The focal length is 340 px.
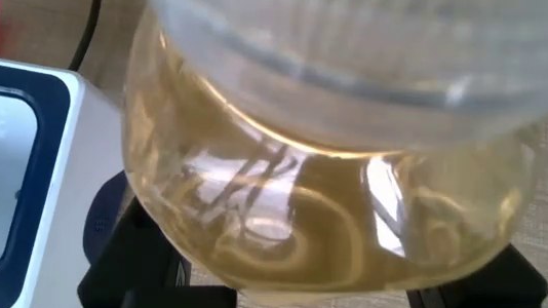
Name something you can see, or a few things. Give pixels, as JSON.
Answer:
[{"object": "bottle", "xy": [317, 205]}]

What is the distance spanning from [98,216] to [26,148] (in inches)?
1.61

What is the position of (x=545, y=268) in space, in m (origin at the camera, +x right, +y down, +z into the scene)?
(0.135, 0.057, 0.175)

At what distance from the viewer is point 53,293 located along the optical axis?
4.76 inches

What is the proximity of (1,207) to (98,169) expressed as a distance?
0.035m

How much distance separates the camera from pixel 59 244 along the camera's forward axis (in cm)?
12.0

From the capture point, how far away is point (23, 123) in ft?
0.386

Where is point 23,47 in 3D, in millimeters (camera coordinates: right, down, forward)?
(-149, -63, 187)

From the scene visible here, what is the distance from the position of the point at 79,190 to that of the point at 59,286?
0.037 meters

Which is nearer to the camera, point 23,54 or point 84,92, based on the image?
point 84,92

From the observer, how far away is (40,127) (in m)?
0.116

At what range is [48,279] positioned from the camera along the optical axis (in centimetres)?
11.8

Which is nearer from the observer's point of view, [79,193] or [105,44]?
[79,193]

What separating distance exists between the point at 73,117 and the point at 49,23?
0.384ft

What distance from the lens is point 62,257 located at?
123mm

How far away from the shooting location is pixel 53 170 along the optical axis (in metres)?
0.115

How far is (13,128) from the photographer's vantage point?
11.8 centimetres
